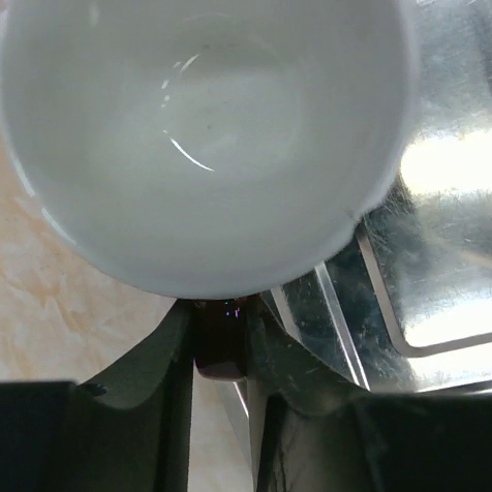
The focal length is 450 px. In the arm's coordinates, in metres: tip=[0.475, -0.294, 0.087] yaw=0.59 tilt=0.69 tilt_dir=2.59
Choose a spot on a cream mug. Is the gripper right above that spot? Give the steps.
Cream mug: pixel (207, 116)
Where the gripper would land: (222, 306)
Offset right in the image ≈ -0.013 m
Offset up in the image ≈ 0.062 m
Image right, in the arm's axes = (cos(yaw), sin(yaw)) = (cos(0.59), sin(0.59)) = (0.831, 0.556)
Image up, in the arm's axes = (-sin(yaw), cos(yaw)) = (-0.556, 0.831)
Move = offset right × image right + offset up × image up = -0.013 × (0.831, 0.556) + 0.062 × (-0.556, 0.831) = (-0.045, 0.044) m
New position = tip + move = (0.475, -0.294) + (-0.045, 0.044) = (0.430, -0.250) m
Length of the move = √((-0.045)² + 0.044²) = 0.063 m
Lined up (within 0.02 m)? 0.063 ≥ 0.02, so no
